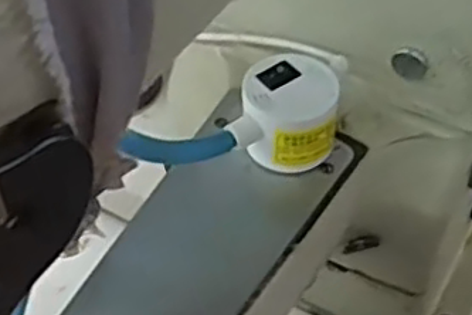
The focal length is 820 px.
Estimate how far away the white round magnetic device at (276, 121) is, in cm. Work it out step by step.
Endpoints: (282, 53), (282, 174)
Actual size: about 4.6 cm
Size in pixels = 174 - 53 = 121 px
Distance from the camera = focal length * actual size / size in pixels = 820 * 4.6 / 121 = 31.2 cm
